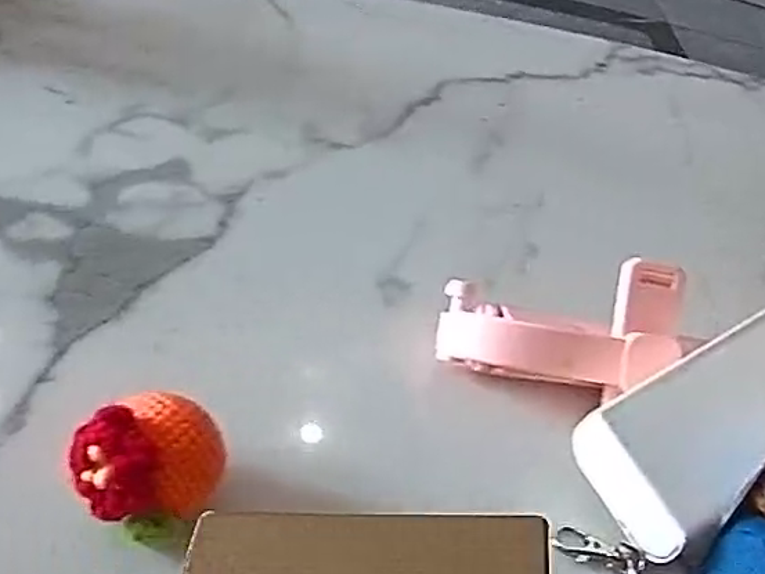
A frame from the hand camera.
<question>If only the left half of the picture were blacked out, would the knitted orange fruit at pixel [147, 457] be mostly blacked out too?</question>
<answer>yes</answer>
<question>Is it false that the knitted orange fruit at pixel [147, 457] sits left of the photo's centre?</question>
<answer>no</answer>
